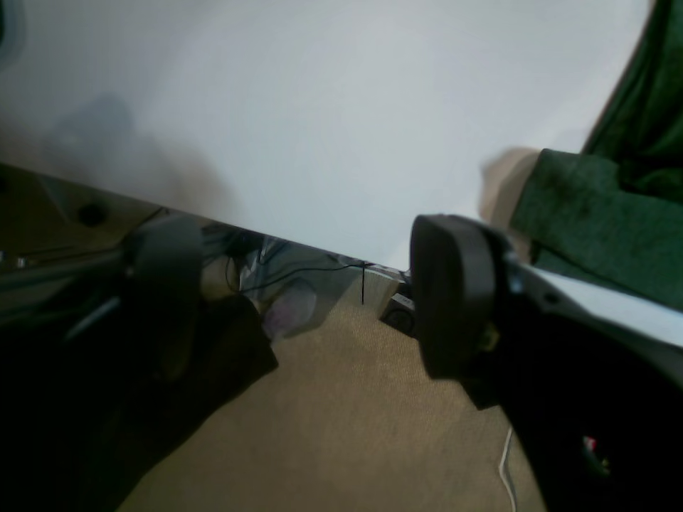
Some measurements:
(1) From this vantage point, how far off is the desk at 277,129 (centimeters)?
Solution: Around 23.4 cm.
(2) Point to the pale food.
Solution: I can't tell, because I don't see any pale food.
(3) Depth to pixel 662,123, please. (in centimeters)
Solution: 19.1 cm from the camera.
